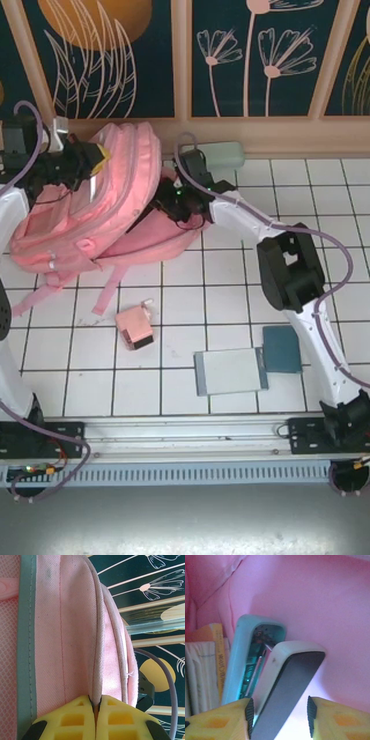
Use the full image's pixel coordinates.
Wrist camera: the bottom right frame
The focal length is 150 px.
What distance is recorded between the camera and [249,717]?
0.084 metres

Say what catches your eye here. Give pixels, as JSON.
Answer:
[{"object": "books", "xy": [202, 670]}, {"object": "mint-green case", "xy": [239, 663]}, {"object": "narrow black-and-cream box", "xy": [288, 674]}]

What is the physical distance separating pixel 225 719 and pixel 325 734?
44mm

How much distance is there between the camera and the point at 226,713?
2.77 inches

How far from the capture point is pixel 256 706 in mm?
103

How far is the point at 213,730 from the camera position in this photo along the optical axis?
0.058 m

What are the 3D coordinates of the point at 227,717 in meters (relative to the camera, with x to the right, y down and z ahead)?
(-0.022, 0.032, 0.068)

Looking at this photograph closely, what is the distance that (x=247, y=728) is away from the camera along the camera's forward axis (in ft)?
0.259

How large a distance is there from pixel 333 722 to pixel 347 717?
0.011 m

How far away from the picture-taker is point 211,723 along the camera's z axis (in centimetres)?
6.9

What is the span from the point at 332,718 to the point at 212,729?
0.050 metres

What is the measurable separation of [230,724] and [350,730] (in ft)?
0.154

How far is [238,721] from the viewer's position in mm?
63

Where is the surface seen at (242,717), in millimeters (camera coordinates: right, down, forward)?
(-16, 32, 70)

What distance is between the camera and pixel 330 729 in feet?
0.185
